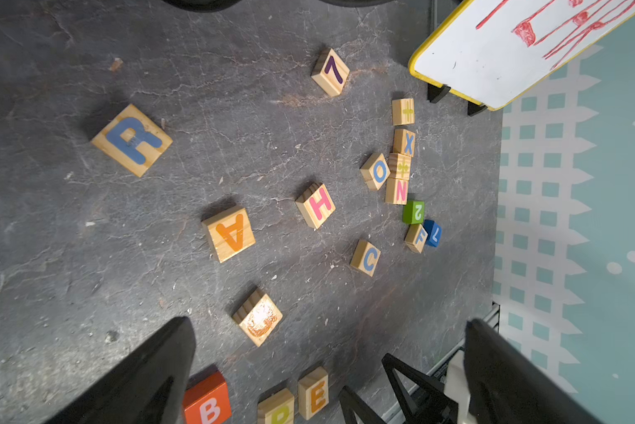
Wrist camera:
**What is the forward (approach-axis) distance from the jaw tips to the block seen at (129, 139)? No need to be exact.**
9 cm

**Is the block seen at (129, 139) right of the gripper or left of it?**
Left

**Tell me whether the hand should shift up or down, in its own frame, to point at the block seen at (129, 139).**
Up

